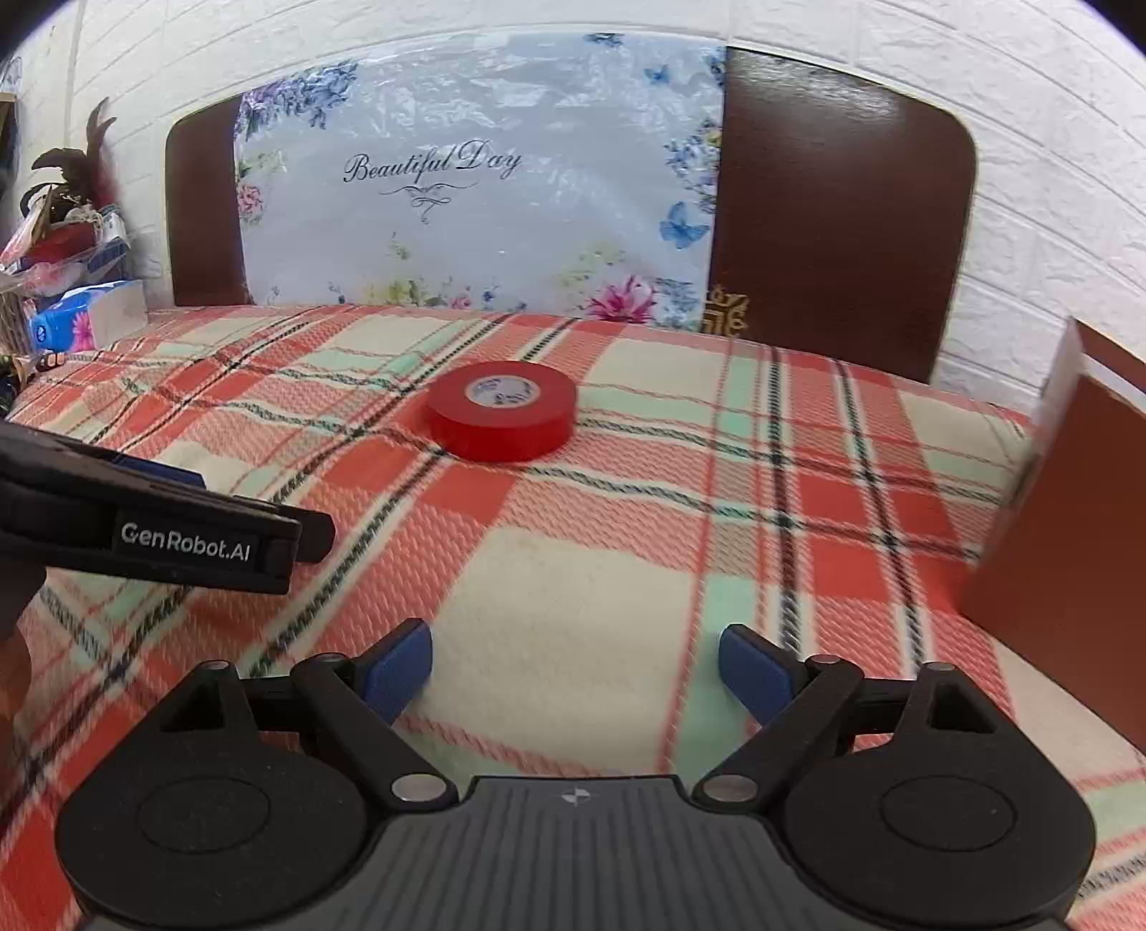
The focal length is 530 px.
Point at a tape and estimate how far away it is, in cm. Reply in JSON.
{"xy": [502, 417], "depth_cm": 22.2}
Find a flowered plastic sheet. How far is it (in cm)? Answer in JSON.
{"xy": [473, 186], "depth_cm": 35.9}
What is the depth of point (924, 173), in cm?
27.4
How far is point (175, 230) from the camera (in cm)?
43.3
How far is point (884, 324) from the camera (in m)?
0.346
